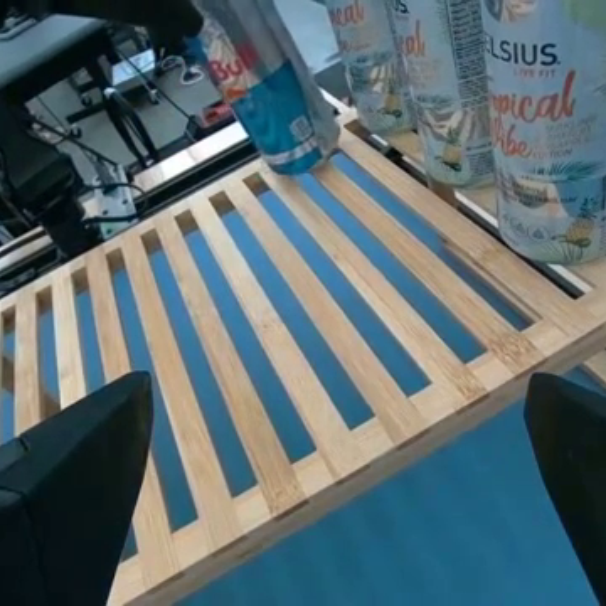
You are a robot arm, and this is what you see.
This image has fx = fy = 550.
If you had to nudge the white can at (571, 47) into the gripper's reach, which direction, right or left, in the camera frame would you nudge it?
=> left
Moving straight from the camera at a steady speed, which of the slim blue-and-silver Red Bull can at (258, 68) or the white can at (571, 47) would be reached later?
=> the slim blue-and-silver Red Bull can
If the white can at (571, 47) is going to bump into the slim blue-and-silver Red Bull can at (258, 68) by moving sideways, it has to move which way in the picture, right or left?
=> left
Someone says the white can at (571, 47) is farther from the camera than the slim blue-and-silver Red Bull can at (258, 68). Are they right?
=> no
